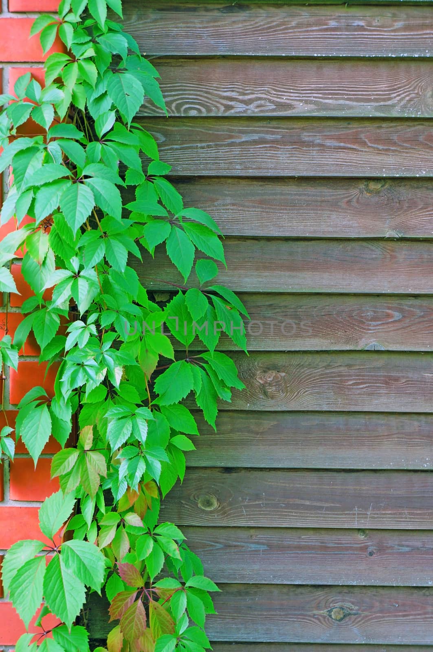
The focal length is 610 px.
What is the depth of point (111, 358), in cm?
90.3
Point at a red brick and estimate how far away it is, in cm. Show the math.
Location: (31, 379)
Edges: (10, 388), (58, 368)
Size in pixels = √((58 - 10)² + (388 - 368)²) = 52 px
Physical size ≈ 8.3 cm
Depth = focal length × physical size / size in pixels = 610 × 8.3 / 52 = 97.4 cm
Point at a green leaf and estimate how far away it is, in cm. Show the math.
Location: (63, 591)
Edges: (53, 557), (70, 628)
Size in pixels = √((70 - 53)² + (628 - 557)²) = 73 px
Physical size ≈ 10.5 cm
Depth = focal length × physical size / size in pixels = 610 × 10.5 / 73 = 87.7 cm
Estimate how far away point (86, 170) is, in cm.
88.3
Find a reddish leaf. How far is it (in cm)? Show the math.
Location: (133, 621)
Edges: (130, 640), (139, 600)
Size in pixels = √((139 - 130)² + (640 - 600)²) = 41 px
Physical size ≈ 6.3 cm
Depth = focal length × physical size / size in pixels = 610 × 6.3 / 41 = 93.7 cm
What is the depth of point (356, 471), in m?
1.10
